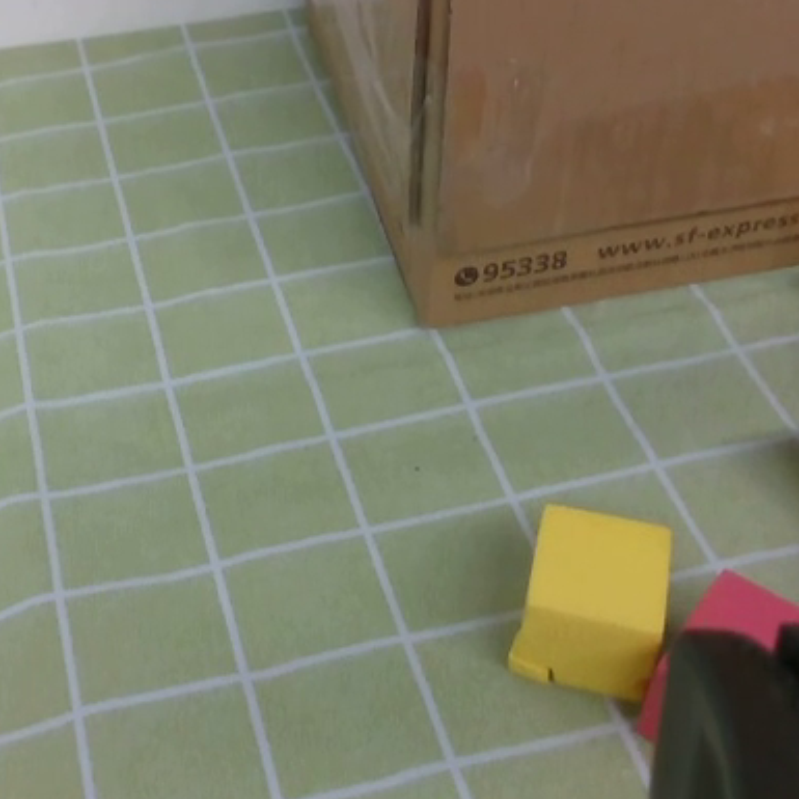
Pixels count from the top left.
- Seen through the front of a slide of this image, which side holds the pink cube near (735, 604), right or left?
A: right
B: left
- A: right
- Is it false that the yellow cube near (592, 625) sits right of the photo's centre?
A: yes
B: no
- B: no
